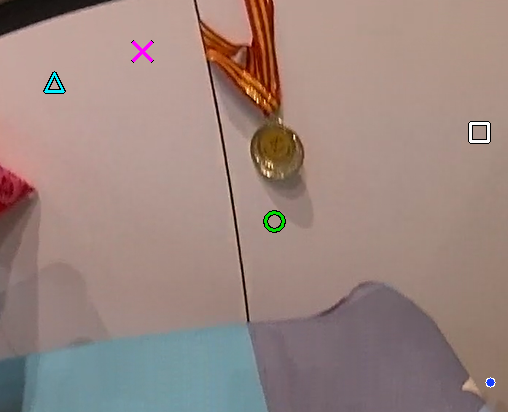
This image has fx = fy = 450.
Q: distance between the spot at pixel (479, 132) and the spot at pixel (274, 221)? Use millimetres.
From the spot at pixel (479, 132) to the spot at pixel (274, 221) it is 291 millimeters.

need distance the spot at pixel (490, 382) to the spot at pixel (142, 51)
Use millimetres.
The spot at pixel (490, 382) and the spot at pixel (142, 51) are 724 millimeters apart.

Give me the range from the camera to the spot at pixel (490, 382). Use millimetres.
Seen from the camera, the spot at pixel (490, 382) lies at a depth of 663 millimeters.

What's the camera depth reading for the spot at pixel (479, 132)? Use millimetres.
In this image, the depth of the spot at pixel (479, 132) is roughly 517 millimeters.

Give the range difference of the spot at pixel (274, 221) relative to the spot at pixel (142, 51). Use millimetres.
From the viewpoint, the spot at pixel (274, 221) is farther than the spot at pixel (142, 51) by approximately 81 millimeters.

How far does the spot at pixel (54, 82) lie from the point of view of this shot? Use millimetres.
The camera is separated from the spot at pixel (54, 82) by 462 millimeters.

